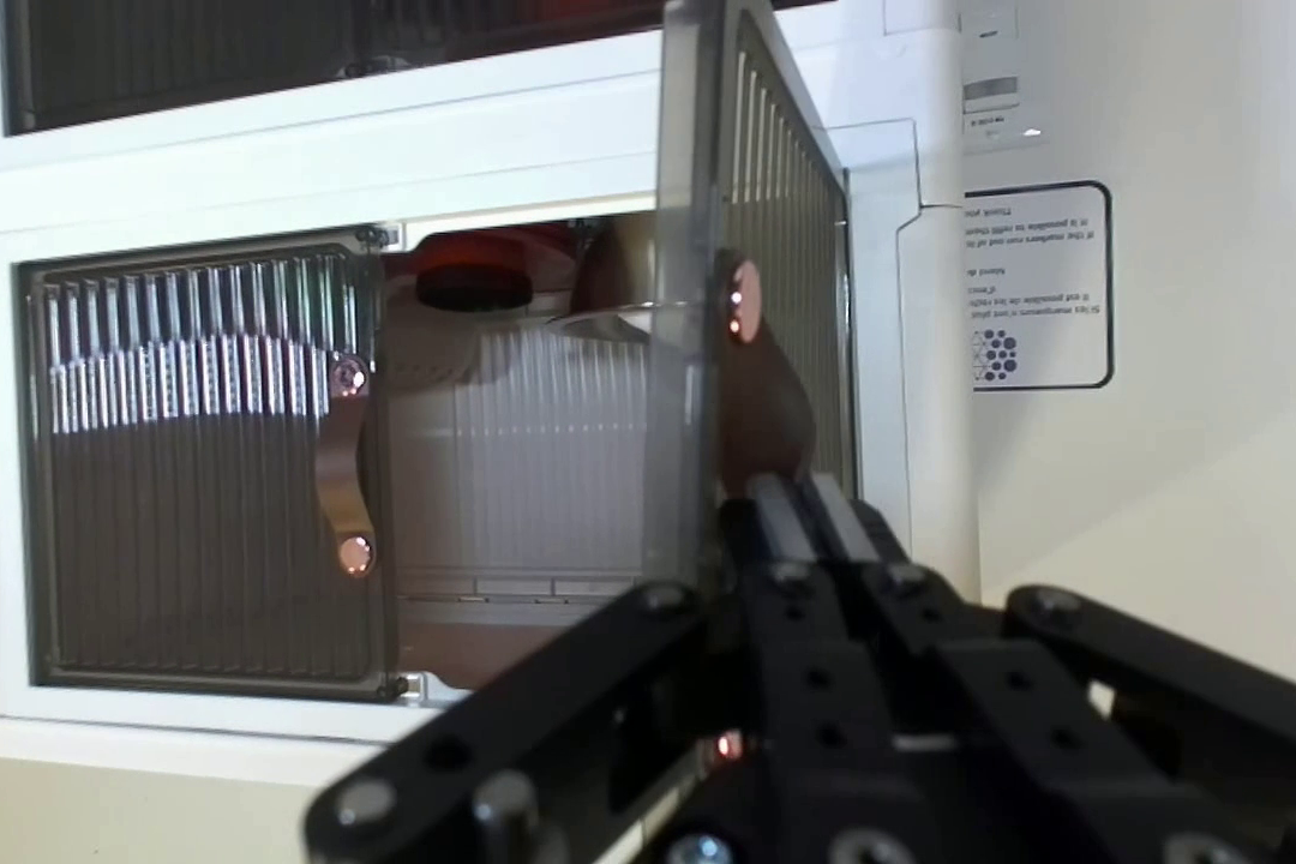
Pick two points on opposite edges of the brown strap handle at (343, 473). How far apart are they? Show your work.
True span ≈ 9.3 cm
Opposite edges: (340, 355), (347, 574)
Apparent span = sqrt((347 - 340)^2 + (574 - 355)^2) = 219 px
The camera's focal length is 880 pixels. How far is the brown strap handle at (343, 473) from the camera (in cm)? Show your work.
Depth = focal length * true span / apparent span = 880 * 9.3 / 219 = 37.4 cm
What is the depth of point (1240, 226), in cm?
44.4
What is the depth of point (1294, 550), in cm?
44.6
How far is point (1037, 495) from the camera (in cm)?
48.4
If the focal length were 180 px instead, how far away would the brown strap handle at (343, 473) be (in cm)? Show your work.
Depth = focal length * true span / apparent span = 180 * 9.3 / 219 = 7.6 cm
